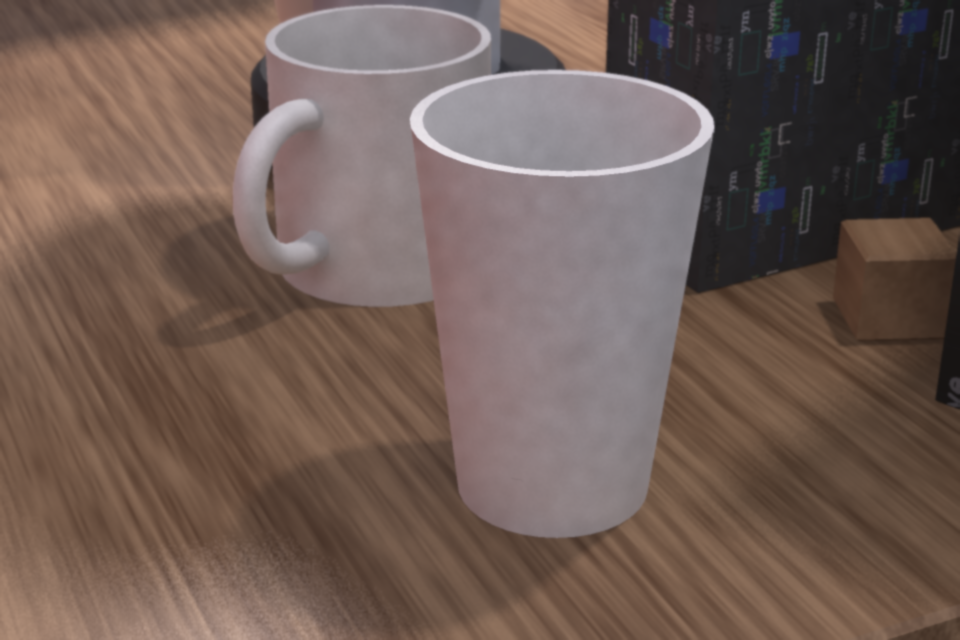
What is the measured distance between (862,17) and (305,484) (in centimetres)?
24.1

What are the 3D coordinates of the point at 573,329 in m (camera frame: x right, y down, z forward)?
(0.022, 0.002, 0.391)

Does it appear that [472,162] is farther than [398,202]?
No

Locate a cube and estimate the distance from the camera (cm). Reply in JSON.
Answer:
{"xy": [894, 279], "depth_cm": 51.2}

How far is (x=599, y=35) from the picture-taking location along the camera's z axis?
807 millimetres

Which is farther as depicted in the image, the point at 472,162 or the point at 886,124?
the point at 886,124

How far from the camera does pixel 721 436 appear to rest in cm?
47.2

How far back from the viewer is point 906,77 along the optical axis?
55.8 centimetres

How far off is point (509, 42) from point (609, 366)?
1.020ft

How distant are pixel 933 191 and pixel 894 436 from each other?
0.482ft

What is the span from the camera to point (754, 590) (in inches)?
16.01

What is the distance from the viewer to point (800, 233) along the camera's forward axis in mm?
564

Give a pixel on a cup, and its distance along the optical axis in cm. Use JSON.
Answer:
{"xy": [558, 284], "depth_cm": 38.4}

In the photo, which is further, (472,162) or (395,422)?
(395,422)

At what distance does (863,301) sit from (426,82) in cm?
15.2

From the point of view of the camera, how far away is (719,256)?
1.806 ft

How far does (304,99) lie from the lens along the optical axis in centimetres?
51.6

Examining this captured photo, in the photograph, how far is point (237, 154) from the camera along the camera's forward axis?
0.666 m

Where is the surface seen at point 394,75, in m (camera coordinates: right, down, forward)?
(-0.026, -0.075, 0.509)
